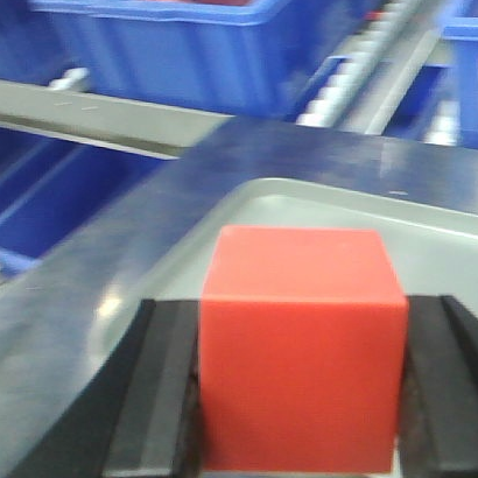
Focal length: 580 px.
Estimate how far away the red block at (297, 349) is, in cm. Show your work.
Actual size ≈ 3.5 cm
Edge pixels: (199, 347), (405, 353)
Size in pixels = sqrt((405 - 199)^2 + (353 - 347)^2) = 206 px
Distance = focal length * actual size / size in pixels = 580 * 3.5 / 206 = 9.9 cm
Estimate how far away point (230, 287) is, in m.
0.096
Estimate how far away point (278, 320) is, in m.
0.094
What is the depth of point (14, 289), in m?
0.501
